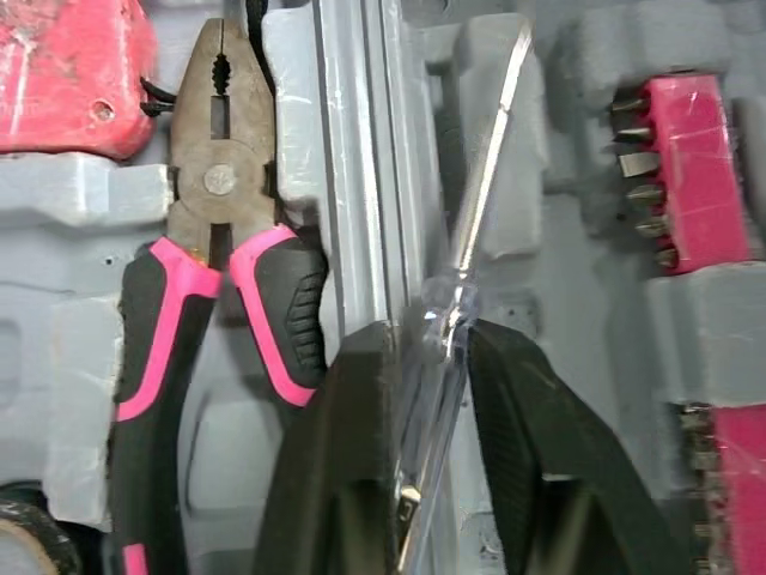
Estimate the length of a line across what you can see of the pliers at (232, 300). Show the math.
True span ≈ 4.6 cm
Edge pixels: (123, 293), (317, 307)
Span in pixels = √((317 - 123)² + (307 - 293)²) = 195 px
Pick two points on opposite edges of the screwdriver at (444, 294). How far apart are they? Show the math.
True span ≈ 1.3 cm
Edge pixels: (423, 290), (479, 301)
Span in pixels = √((479 - 423)² + (301 - 290)²) = 57 px
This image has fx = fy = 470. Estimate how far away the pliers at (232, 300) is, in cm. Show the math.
Depth = focal length × true span / span in pixels = 470 × 4.6 / 195 = 11.1 cm
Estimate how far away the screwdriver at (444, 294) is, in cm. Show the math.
Depth = focal length × true span / span in pixels = 470 × 1.3 / 57 = 10.7 cm
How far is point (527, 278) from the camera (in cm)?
11.7
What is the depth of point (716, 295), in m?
0.100
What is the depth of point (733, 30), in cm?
11.9
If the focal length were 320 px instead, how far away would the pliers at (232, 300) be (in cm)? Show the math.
Depth = focal length × true span / span in pixels = 320 × 4.6 / 195 = 7.5 cm
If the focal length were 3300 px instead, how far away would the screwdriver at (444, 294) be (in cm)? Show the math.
Depth = focal length × true span / span in pixels = 3300 × 1.3 / 57 = 75.3 cm
